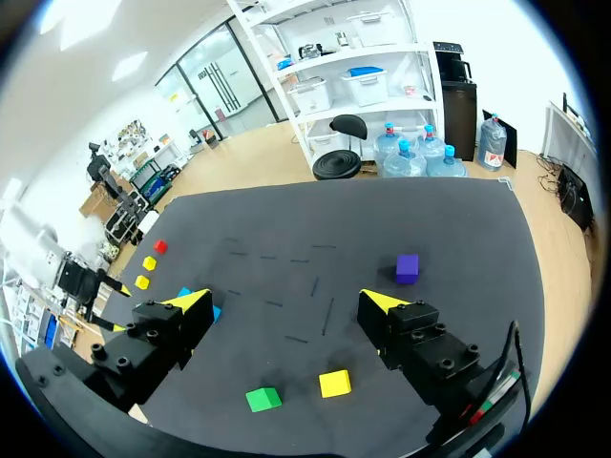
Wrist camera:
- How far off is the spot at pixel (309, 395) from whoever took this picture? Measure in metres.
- 0.185 m.
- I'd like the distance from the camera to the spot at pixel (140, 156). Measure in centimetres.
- 316.4 cm.
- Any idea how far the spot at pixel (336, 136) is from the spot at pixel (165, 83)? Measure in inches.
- 162.4 in.
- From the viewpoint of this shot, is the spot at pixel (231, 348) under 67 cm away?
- Yes.
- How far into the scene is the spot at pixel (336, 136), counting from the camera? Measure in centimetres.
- 140.4 cm.
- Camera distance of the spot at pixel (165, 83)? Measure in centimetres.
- 290.9 cm.
